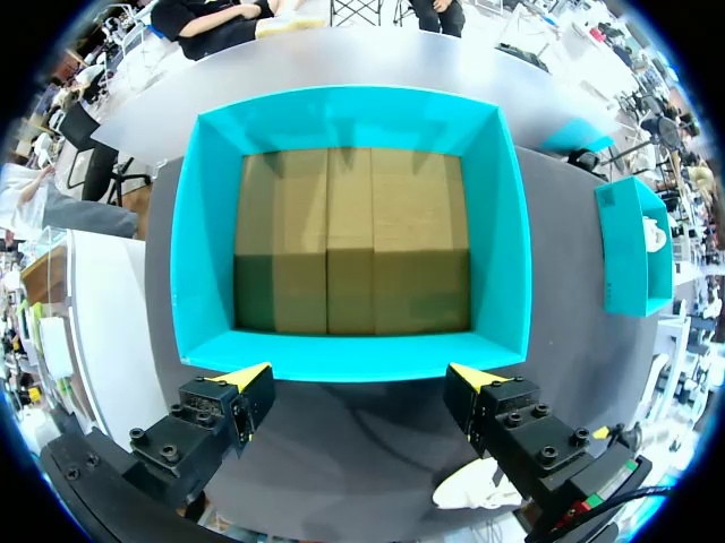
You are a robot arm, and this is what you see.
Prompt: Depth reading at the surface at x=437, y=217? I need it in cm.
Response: Roughly 33.2 centimetres.

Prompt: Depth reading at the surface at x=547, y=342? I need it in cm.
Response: Roughly 34.2 centimetres.

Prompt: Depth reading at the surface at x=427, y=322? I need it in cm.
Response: Roughly 33.2 centimetres.

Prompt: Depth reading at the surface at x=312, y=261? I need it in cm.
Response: Roughly 33.1 centimetres.

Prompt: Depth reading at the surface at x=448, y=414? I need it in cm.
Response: Roughly 33.9 centimetres.

